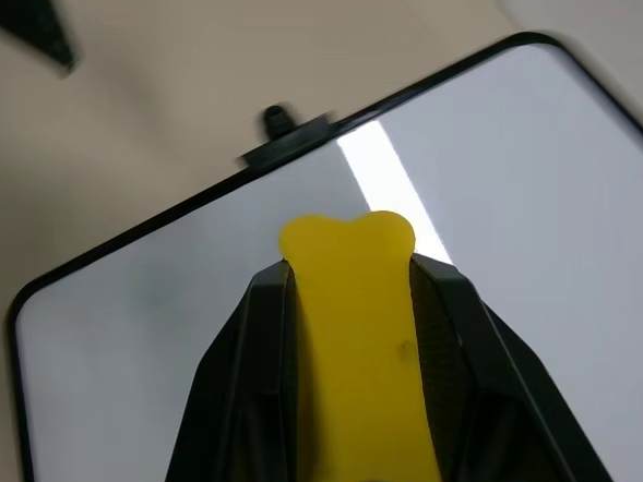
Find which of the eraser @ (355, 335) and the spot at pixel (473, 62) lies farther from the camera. the spot at pixel (473, 62)
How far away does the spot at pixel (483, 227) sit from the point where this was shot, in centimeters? 12.3 cm
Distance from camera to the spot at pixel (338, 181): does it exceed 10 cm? yep
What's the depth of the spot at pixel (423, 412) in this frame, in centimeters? 8.6 cm
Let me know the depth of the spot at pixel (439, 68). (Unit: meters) 0.144 m
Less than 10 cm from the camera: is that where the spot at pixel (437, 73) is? nope
